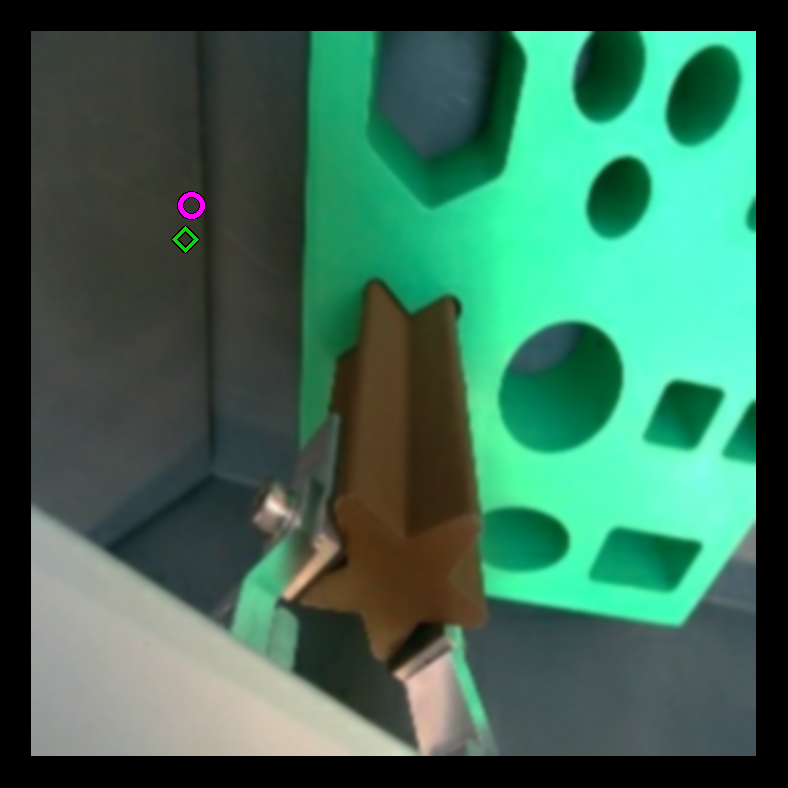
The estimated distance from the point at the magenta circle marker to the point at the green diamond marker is 1.2 cm.
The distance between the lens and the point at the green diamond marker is 20.5 cm.
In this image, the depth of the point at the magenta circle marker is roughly 20.0 cm.
